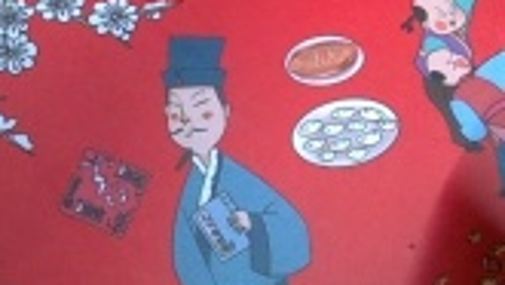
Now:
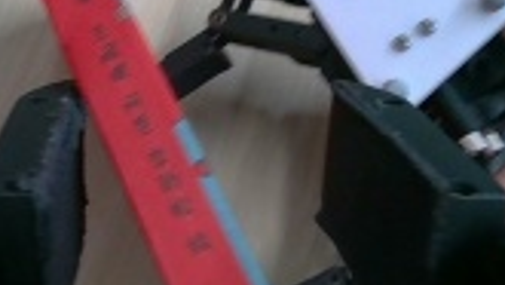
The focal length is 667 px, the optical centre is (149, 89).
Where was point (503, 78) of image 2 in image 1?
out of view
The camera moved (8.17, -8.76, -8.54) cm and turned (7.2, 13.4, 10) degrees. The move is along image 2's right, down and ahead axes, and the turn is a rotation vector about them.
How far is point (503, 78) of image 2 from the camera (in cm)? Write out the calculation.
Match in image 1: out of view, so can't triangulate
Estimated depth ~ 21.0 cm
